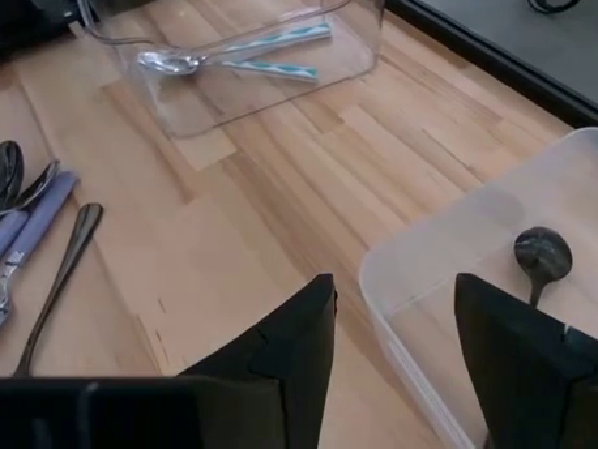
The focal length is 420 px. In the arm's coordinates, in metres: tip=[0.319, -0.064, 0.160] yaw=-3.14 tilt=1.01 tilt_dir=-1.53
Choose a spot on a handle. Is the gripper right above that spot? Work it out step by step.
Handle: at (90, 214)
Where the gripper would land: (395, 427)
Error right in the image ≈ -0.242 m
Error up in the image ≈ 0.157 m
Image right, in the arm's axes = (cos(yaw), sin(yaw)) = (cos(-3.14), sin(-3.14)) = (-1.000, -0.002)
Image up, in the arm's axes = (-sin(yaw), cos(yaw)) = (0.002, -1.000)
Move = error right × image right + error up × image up = -0.242 × (-1.000, -0.002) + 0.157 × (0.002, -1.000) = (0.242, -0.157) m
New position = tip + move = (0.319, -0.064) + (0.242, -0.157) = (0.561, -0.221) m
Length of the move = √(0.242² + (-0.157)²) = 0.288 m
Lined up (within 0.02 m)? 0.288 ≥ 0.02, so no
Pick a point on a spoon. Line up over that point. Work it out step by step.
Spoon: at (542, 248)
Where the gripper would land: (395, 427)
Error right in the image ≈ 0.109 m
Error up in the image ≈ 0.112 m
Image right, in the arm's axes = (cos(yaw), sin(yaw)) = (cos(-3.14), sin(-3.14)) = (-1.000, -0.002)
Image up, in the arm's axes = (-sin(yaw), cos(yaw)) = (0.002, -1.000)
Move = error right × image right + error up × image up = 0.109 × (-1.000, -0.002) + 0.112 × (0.002, -1.000) = (-0.109, -0.112) m
New position = tip + move = (0.319, -0.064) + (-0.109, -0.112) = (0.210, -0.176) m
Length of the move = √((-0.109)² + (-0.112)²) = 0.156 m
Lined up before the move (within 0.02 m)? 0.156 ≥ 0.02, so no
